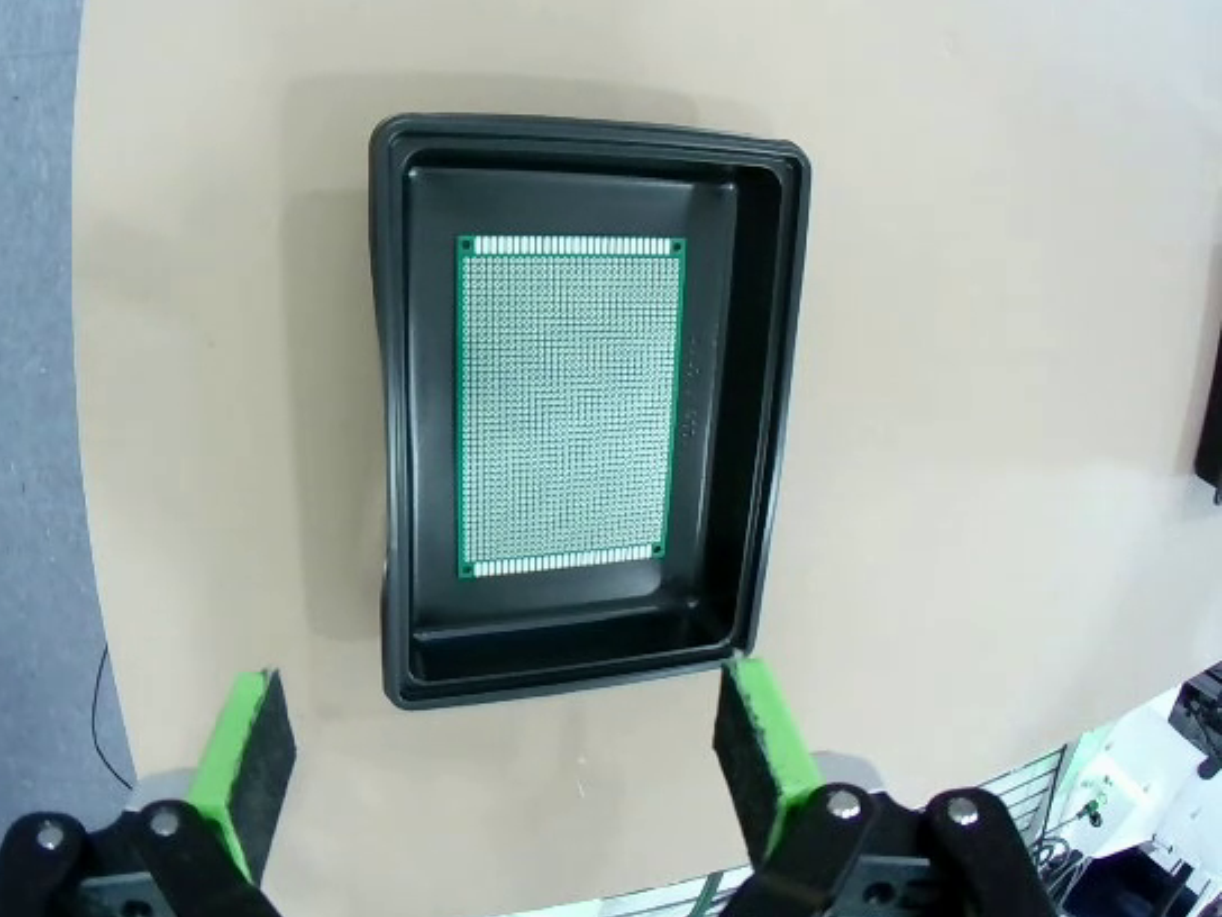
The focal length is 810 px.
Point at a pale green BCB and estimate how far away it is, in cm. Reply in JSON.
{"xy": [569, 405], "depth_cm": 27.2}
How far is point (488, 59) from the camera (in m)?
0.236
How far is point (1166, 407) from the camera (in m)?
0.381
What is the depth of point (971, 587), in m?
0.363
